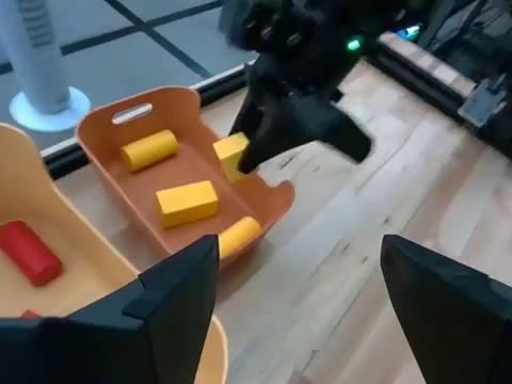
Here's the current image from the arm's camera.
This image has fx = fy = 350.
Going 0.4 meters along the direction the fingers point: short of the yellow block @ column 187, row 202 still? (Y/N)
N
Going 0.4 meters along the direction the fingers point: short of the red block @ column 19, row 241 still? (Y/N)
N
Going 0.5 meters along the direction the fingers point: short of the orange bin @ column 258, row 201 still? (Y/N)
N
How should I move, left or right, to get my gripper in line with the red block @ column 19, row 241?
left
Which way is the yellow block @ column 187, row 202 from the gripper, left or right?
left
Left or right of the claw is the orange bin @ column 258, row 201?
left
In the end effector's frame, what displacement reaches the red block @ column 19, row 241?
0.228 meters to the left, 0.085 meters down and 0.170 meters forward
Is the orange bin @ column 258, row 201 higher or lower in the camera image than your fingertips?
higher
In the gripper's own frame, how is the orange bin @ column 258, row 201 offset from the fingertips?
0.022 meters to the left, 0.087 meters down and 0.277 meters forward
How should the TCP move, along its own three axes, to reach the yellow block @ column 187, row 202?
0.096 meters to the left, 0.076 meters down and 0.244 meters forward
